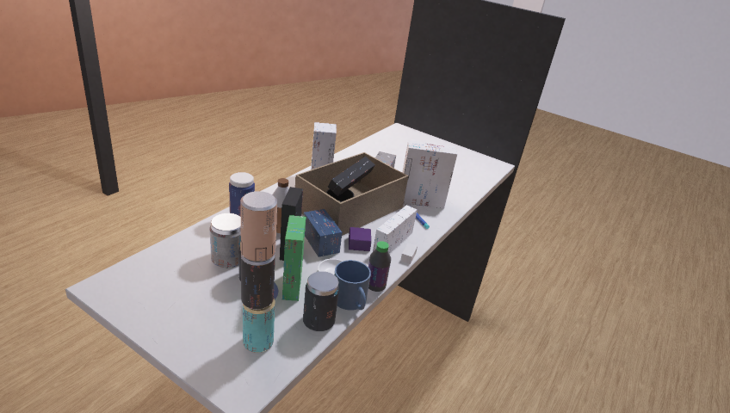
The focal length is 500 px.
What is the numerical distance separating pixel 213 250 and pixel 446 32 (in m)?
1.30

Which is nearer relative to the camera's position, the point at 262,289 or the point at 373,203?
the point at 262,289

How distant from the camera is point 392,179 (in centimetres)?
165.5

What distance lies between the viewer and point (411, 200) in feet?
5.52

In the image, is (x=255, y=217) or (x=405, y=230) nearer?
(x=255, y=217)

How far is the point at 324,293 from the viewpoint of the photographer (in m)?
1.09

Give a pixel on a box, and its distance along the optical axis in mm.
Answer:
(396, 228), 1408 mm

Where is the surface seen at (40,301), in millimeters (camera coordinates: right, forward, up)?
(-1477, 2283, -434)

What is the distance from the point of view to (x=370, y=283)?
128.7cm

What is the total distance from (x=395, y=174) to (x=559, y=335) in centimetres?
145.2

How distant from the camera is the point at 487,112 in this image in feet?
6.68

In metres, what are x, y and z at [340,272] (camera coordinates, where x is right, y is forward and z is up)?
(-0.062, 1.256, -0.165)

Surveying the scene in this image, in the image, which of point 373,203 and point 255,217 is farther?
point 373,203

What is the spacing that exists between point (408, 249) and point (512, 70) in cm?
92.1

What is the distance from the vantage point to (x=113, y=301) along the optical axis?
1.15m

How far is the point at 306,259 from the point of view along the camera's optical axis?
53.98 inches

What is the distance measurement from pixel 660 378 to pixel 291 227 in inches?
82.71

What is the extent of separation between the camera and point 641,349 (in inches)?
98.45

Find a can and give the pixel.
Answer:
(258,225)
